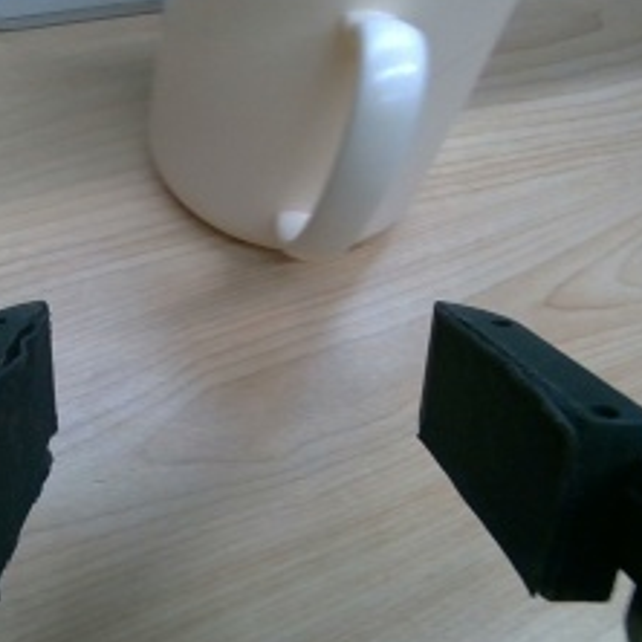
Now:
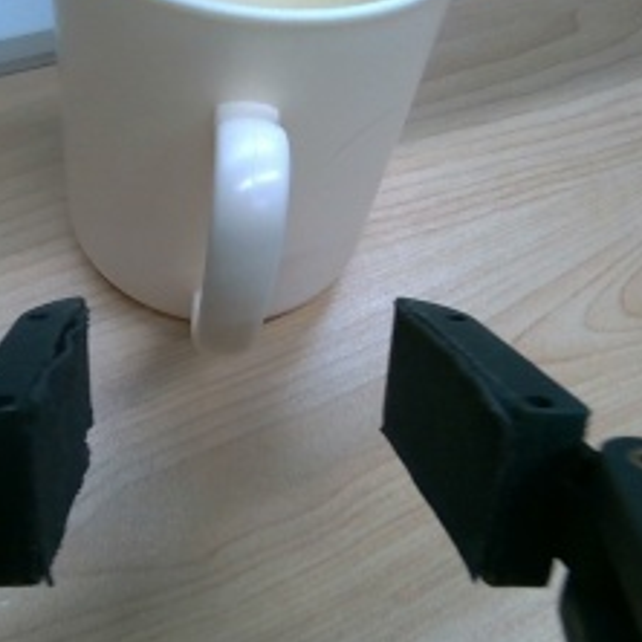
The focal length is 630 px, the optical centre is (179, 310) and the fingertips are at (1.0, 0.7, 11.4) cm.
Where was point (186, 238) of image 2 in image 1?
[284, 158]
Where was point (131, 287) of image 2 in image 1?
[210, 213]
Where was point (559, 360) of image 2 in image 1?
[598, 307]
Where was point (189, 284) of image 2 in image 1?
[272, 207]
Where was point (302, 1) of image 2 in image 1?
out of view
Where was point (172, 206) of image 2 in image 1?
[275, 123]
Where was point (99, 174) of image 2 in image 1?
[204, 93]
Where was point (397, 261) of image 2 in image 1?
[448, 213]
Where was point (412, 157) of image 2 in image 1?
[458, 125]
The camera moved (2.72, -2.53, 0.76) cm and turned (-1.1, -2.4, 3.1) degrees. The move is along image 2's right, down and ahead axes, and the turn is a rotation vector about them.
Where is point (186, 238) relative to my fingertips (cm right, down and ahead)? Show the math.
In image 1: (284, 158)
Lens distortion: small
Corrected for the turn = (284, 158) rotated by (1.1, 2.4, -3.1) degrees = (303, 138)
Shift in x = 303 − 186 = 117 px
Pixels from centre = 303 − 179 = 124 px
Depth = (focal length × move right − pixels from centre × move ahead) / shift = (630 × 2.72 − 124 × 0.76) / 117 = (1713.6 − 94.24) / 117 = 1619.36 / 117 = 13.8 cm
Right of the camera = (x − centre x) × depth / focal length = (186 − 179) × 13.8 / 630 = 0.2 cm
Down from the camera = (y − centre y) × depth / focal length = (238 − 310) × 13.8 / 630 = -1.6 cm
Offset = (right, down, depth) − fingertips = (0.2, -1.6, 13.8) − (1.0, 0.7, 11.4) = (-0.8, -2.3, 2.4) cm
Would the fingertips close on that exact spot? no
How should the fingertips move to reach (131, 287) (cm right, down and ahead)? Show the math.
In image 1: (210, 213)
Lens distortion: small
Corrected for the turn = (210, 213) rotated by (1.1, 2.4, -3.1) degrees = (231, 198)
Shift in x = 231 − 131 = 100 px
Pixels from centre = 231 − 179 = 52 px
Depth = (focal length × move right − pixels from centre × move ahead) / shift = (630 × 2.72 − 52 × 0.76) / 100 = (1713.6 − 39.52) / 100 = 1674.08 / 100 = 16.7 cm
Right of the camera = (x − centre x) × depth / focal length = (131 − 179) × 16.7 / 630 = -1.3 cm
Down from the camera = (y − centre y) × depth / focal length = (287 − 310) × 16.7 / 630 = -0.6 cm
Offset = (right, down, depth) − fingertips = (-1.3, -0.6, 16.7) − (1.0, 0.7, 11.4) = (-2.3, -1.3, 5.3) cm
Would the fingertips close on that exact spot? no
